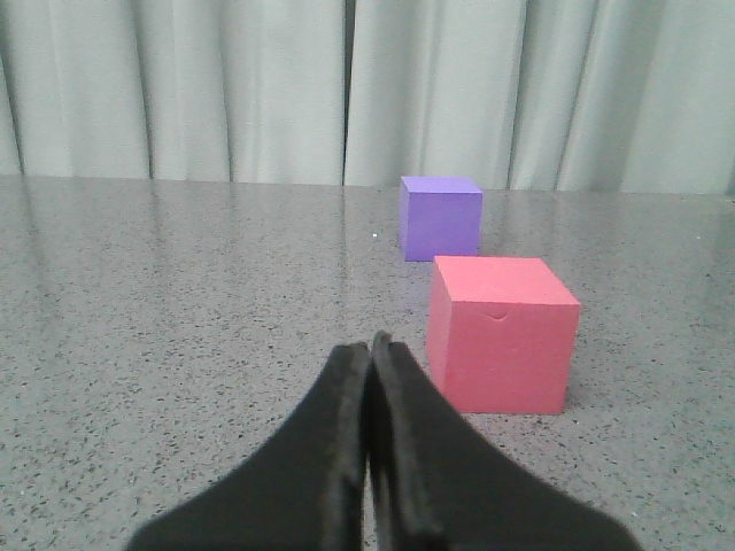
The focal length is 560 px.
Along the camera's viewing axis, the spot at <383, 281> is 42.6 cm out.
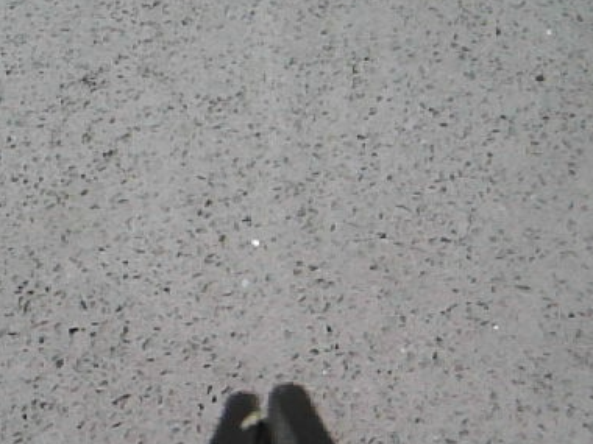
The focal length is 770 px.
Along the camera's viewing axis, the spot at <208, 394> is 22.7 cm out.
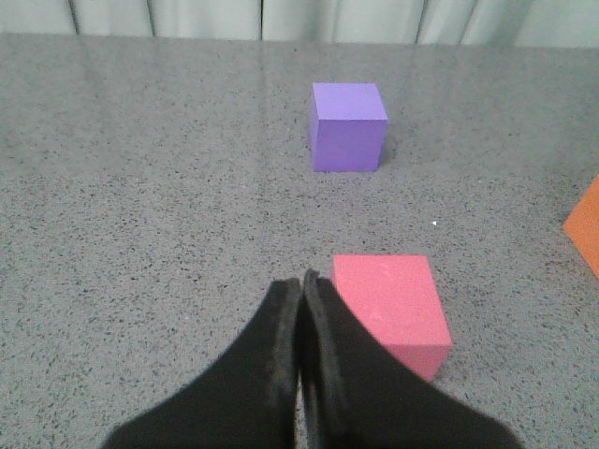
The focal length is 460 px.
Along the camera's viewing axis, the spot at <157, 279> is 33.8 cm out.
